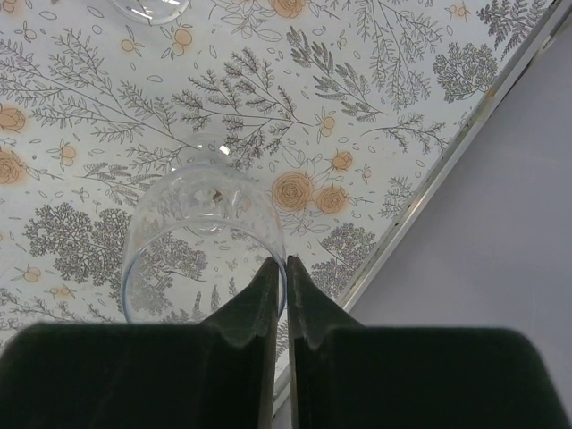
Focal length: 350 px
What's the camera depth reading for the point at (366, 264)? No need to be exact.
About 15 in.

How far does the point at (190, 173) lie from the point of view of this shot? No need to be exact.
Looks like 12 in.

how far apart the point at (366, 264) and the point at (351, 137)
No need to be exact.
5 in or so.

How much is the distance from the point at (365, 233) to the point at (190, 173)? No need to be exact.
Roughly 7 in in a straight line.

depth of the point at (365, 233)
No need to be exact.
14 in.

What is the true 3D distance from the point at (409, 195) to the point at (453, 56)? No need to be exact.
I'd say 5 in.

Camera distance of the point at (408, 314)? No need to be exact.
Roughly 14 in from the viewpoint.

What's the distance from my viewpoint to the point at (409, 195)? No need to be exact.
The depth is 14 in.

